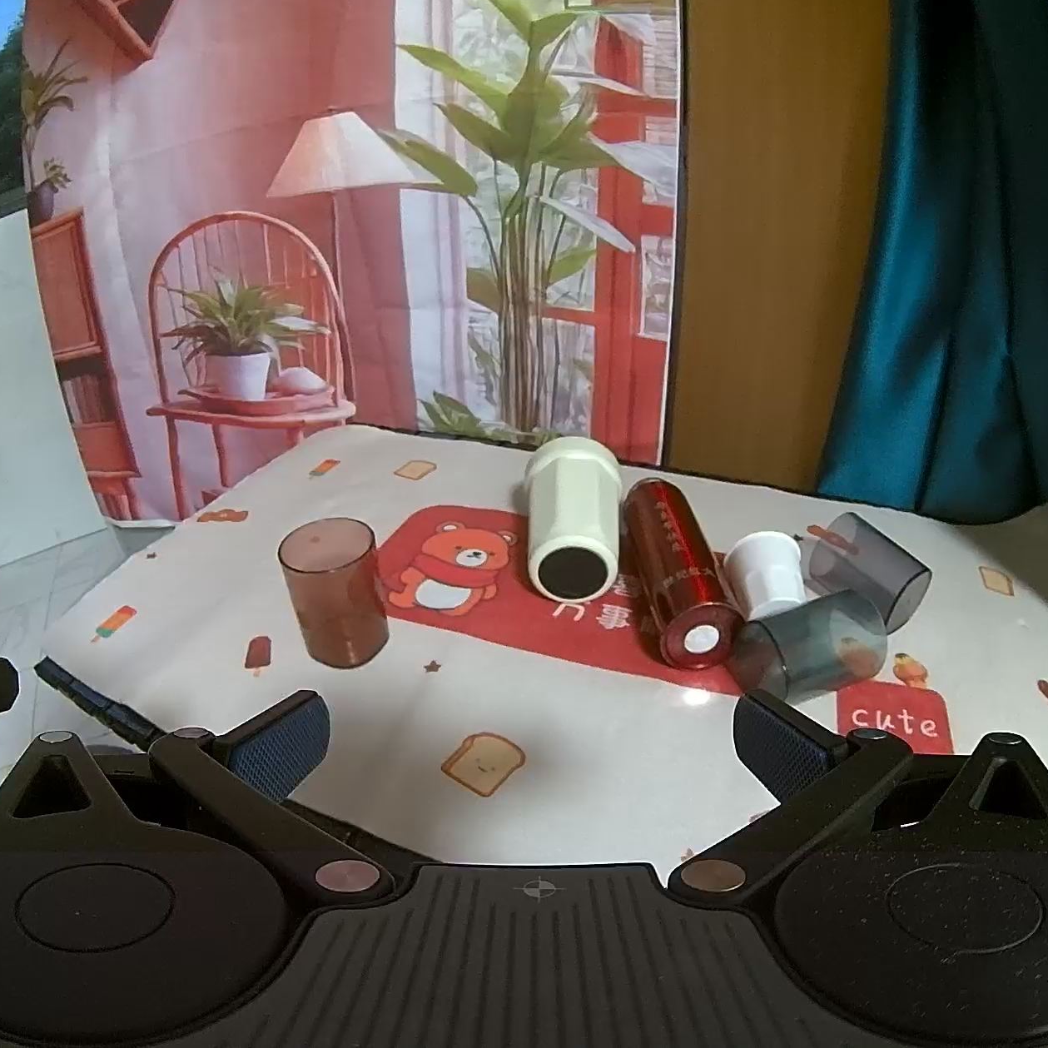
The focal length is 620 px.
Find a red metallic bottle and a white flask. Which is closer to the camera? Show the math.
Red metallic bottle: at (676, 584), depth: about 41.7 cm
White flask: at (568, 518), depth: about 46.1 cm
Compare the depths: 41.7 < 46.1
Closer to the camera: red metallic bottle
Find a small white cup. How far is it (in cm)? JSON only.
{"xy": [766, 576], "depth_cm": 43.1}
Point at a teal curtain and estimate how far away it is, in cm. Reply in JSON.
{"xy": [1020, 300], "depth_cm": 38.0}
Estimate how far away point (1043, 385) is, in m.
0.40
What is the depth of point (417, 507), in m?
0.61
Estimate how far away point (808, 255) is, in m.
0.57
